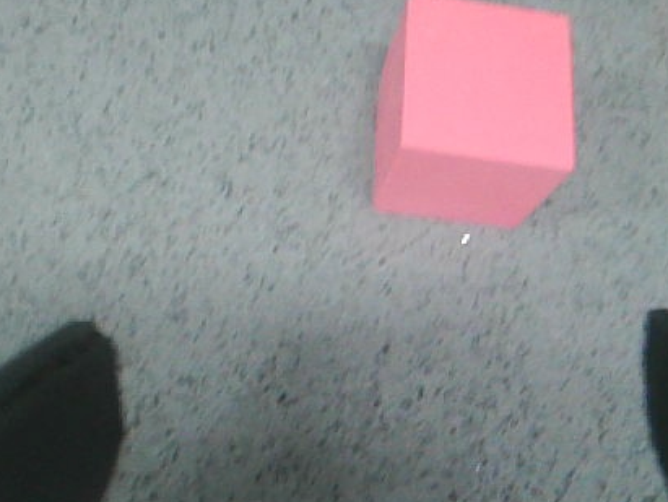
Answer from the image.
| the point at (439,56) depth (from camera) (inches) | 10.5 |
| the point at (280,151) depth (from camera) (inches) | 12.3 |
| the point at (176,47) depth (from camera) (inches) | 12.7 |
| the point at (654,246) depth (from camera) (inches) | 12.7 |
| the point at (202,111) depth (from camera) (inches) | 12.4 |
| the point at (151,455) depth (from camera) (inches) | 10.8 |
